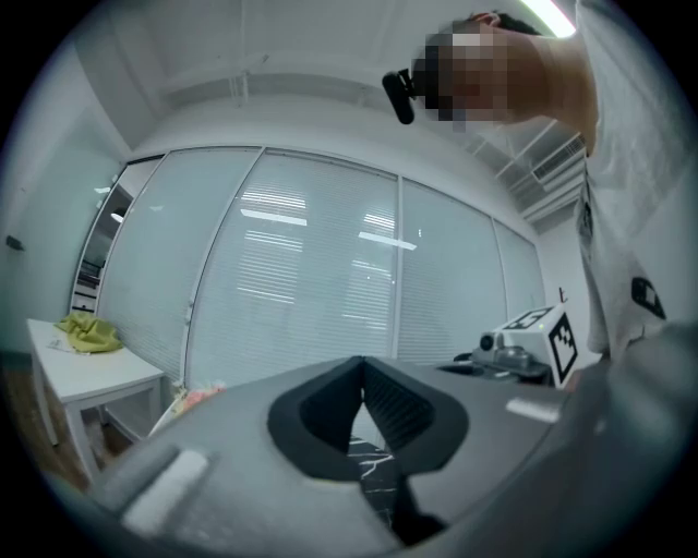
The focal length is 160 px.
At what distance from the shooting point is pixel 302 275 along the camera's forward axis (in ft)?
2.926

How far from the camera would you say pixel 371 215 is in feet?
3.546

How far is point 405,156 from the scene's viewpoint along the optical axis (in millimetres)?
1316

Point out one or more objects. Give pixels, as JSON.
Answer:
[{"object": "flowers", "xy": [195, 395]}]

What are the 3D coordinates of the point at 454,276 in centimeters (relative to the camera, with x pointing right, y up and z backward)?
(73.0, 0.7, -109.5)

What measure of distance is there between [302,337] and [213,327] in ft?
1.664

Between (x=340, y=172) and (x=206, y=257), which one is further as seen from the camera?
(x=340, y=172)

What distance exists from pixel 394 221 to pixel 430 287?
20.26 inches

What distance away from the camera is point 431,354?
920 mm

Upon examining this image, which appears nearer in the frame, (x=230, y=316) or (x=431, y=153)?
(x=230, y=316)

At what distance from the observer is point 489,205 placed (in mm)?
1440

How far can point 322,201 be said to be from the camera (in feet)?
3.400

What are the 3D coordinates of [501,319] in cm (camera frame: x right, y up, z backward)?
(125.8, -36.8, -110.9)

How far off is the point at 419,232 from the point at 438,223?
0.772 feet

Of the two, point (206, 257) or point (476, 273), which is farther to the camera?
point (476, 273)

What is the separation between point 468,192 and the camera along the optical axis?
1.396 m

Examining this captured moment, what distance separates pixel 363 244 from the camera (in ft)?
3.326
